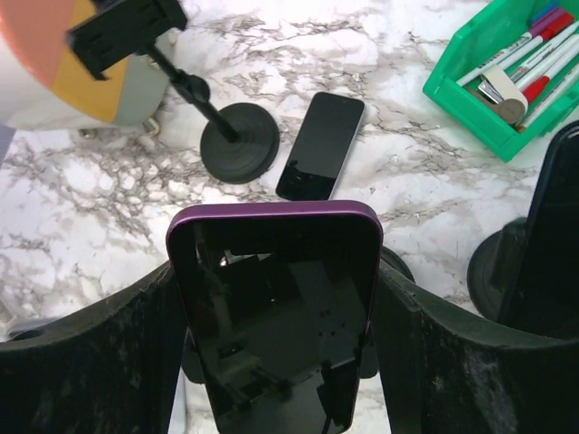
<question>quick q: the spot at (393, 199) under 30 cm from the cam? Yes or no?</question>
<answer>no</answer>
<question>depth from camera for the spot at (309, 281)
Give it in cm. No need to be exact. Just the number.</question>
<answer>13</answer>
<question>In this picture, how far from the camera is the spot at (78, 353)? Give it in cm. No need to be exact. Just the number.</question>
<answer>7</answer>
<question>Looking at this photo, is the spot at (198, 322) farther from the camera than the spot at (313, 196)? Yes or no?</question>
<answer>no</answer>
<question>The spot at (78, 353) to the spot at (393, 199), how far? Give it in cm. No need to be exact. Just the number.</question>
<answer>37</answer>
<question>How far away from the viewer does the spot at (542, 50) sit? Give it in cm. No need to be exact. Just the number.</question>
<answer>37</answer>
